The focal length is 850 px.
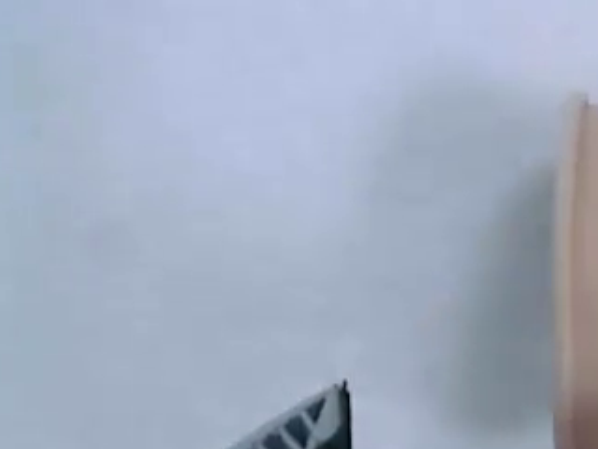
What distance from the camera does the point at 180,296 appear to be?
7.01 inches

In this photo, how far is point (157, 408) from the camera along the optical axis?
0.612ft

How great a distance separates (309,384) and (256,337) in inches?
0.57

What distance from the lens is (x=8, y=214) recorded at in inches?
7.31

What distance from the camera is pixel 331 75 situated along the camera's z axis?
0.16 metres

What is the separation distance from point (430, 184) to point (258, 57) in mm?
40

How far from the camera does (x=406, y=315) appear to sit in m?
0.17

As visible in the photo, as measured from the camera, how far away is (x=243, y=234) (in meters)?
0.17

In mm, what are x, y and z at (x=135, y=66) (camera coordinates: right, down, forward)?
(-32, -31, 171)

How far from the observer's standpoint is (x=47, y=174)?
0.18m

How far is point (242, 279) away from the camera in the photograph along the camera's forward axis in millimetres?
173

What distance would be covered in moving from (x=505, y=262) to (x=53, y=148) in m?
0.09

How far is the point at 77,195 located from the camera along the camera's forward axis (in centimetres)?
18.1

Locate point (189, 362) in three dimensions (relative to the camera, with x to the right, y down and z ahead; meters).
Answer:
(-0.023, 0.029, 0.181)

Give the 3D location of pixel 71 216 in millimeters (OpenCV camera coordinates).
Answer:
(-47, -2, 182)

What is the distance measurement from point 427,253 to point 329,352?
0.097 feet

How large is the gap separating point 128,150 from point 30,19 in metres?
0.03

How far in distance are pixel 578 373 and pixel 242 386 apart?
3.10 inches
